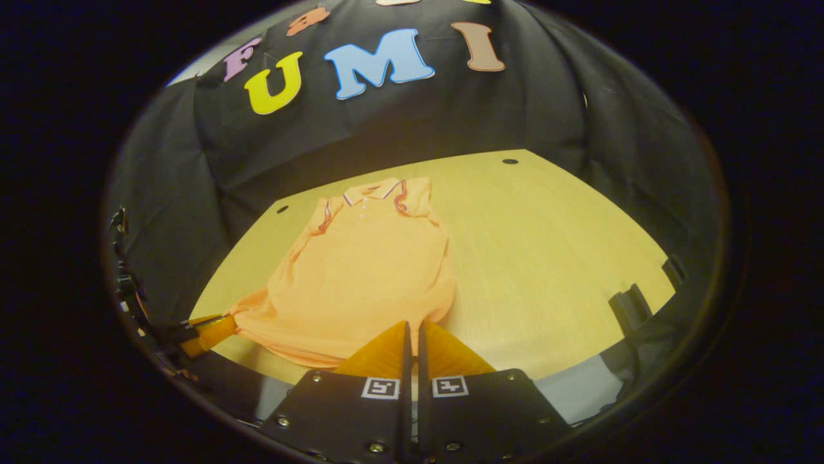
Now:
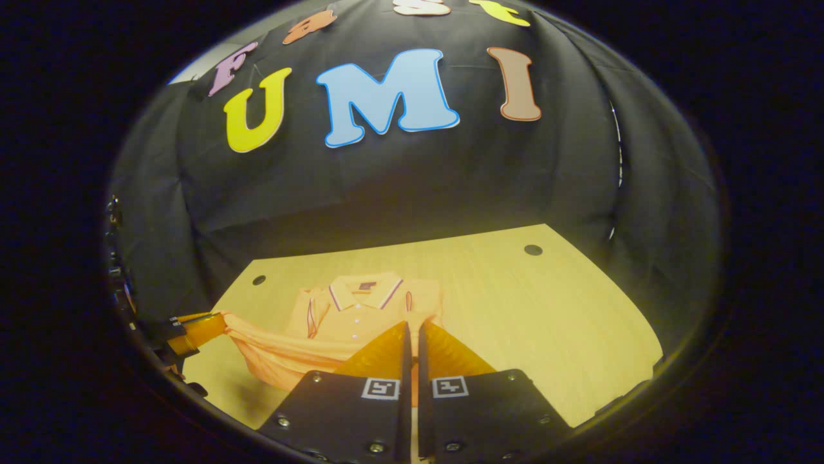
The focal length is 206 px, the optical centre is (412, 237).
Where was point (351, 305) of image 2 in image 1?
[360, 200]
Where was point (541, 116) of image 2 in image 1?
[505, 67]
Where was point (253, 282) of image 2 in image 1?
[277, 212]
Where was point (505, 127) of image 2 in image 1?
[474, 75]
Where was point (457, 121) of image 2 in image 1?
[433, 73]
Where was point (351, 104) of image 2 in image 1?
[354, 70]
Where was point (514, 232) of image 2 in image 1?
[497, 153]
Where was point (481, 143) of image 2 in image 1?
[455, 86]
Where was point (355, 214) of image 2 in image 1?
[362, 145]
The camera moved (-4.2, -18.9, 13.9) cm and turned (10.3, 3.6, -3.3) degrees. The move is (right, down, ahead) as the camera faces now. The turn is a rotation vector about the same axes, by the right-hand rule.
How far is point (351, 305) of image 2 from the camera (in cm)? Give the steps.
Match in image 1: (360, 200)
Lens distortion: too large to triangulate
Depth ≈ 40.6 cm
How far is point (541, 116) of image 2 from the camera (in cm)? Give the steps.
Match in image 1: (505, 67)
Lens distortion: too large to triangulate
Depth ≈ 40.8 cm
